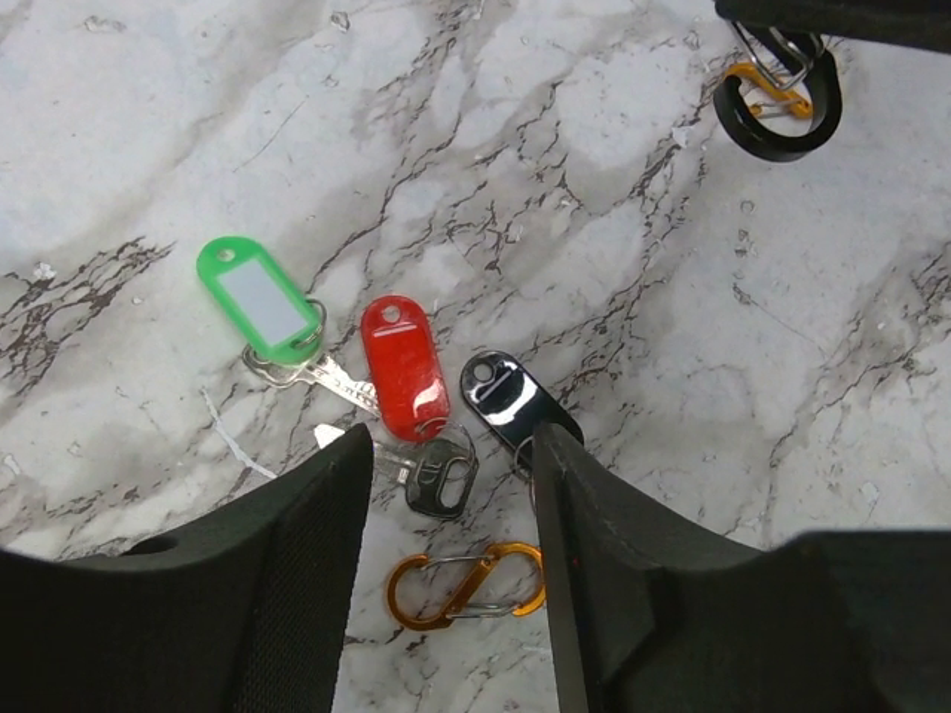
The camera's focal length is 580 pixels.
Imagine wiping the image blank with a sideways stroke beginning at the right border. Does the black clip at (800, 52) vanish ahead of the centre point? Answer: yes
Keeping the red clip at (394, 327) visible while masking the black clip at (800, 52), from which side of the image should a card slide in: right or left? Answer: right
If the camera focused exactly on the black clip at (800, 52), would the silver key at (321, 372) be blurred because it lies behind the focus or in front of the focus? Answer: behind the focus
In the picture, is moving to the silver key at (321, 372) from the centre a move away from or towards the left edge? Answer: towards
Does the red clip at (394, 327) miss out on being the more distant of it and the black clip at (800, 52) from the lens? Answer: no
